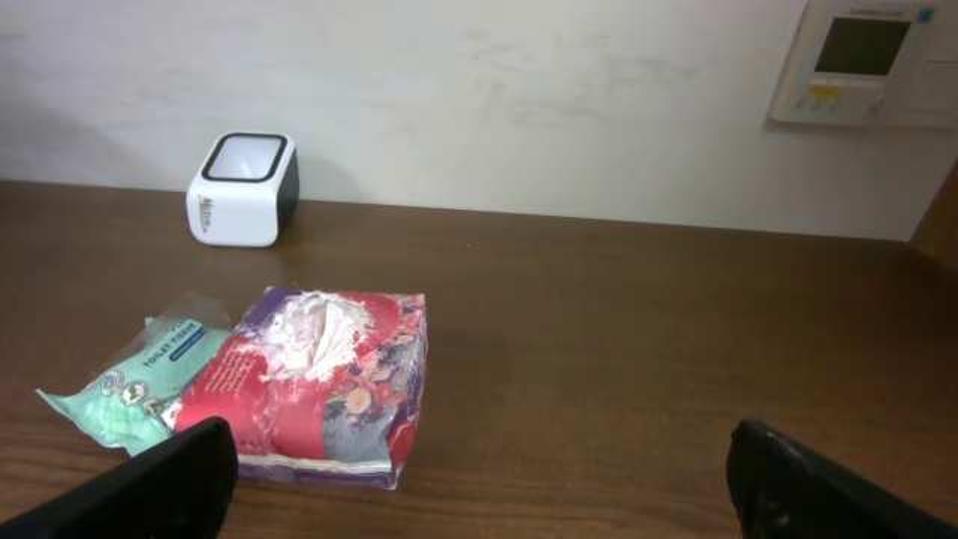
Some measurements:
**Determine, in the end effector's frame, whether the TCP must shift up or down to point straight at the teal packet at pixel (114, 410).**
down

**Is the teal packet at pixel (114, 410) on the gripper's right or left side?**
left

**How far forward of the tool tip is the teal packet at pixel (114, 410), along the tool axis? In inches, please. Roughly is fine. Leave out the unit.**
5

